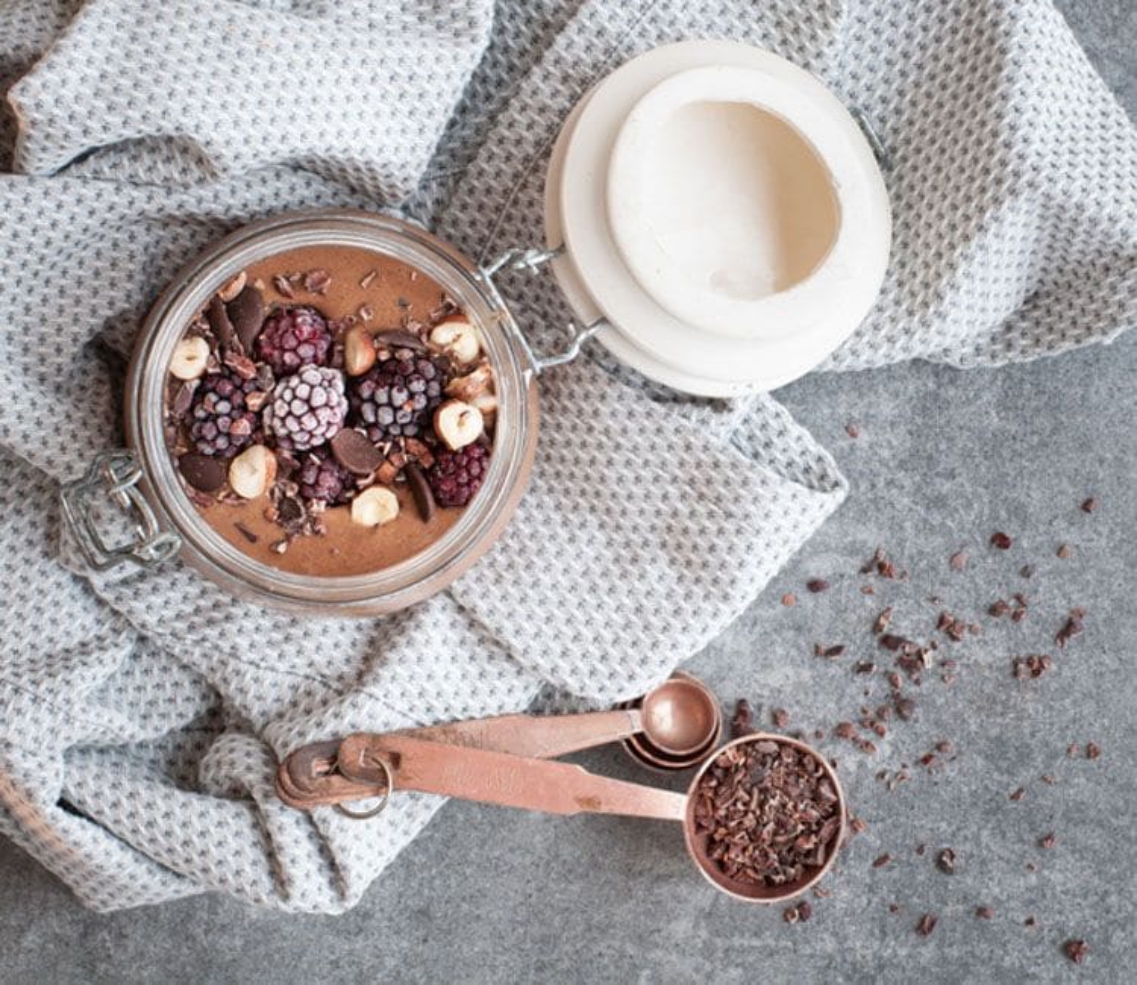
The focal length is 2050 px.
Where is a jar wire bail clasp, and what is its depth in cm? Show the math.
Pixel: (535, 267)
Edge pixels: (507, 250), (570, 361)
Size in the image = √((570 − 507)² + (361 − 250)²) = 128 px
Actual size ≈ 3.1 cm
Distance from the camera = focal length × actual size / size in the image = 2050 × 3.1 / 128 = 49.6 cm
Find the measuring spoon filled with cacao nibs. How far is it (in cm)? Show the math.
Pixel: (719, 814)
Edge pixels: (341, 755), (842, 832)
Size in the image = √((842 − 341)² + (832 − 755)²) = 507 px
Actual size ≈ 13.5 cm
Distance from the camera = focal length × actual size / size in the image = 2050 × 13.5 / 507 = 54.6 cm
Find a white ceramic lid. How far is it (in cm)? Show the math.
Pixel: (716, 217)
Edge pixels: (619, 68), (813, 365)
Size in the image = √((813 − 619)² + (365 − 68)²) = 355 px
Actual size ≈ 8.7 cm
Distance from the camera = focal length × actual size / size in the image = 2050 × 8.7 / 355 = 50.2 cm
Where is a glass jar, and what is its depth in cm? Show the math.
Pixel: (191, 529)
Edge pixels: (68, 525), (578, 343)
Size in the image = √((578 − 68)² + (525 − 343)²) = 542 px
Actual size ≈ 13.2 cm
Distance from the camera = focal length × actual size / size in the image = 2050 × 13.2 / 542 = 49.9 cm
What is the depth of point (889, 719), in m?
0.57
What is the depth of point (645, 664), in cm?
53.0
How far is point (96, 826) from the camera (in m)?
0.53
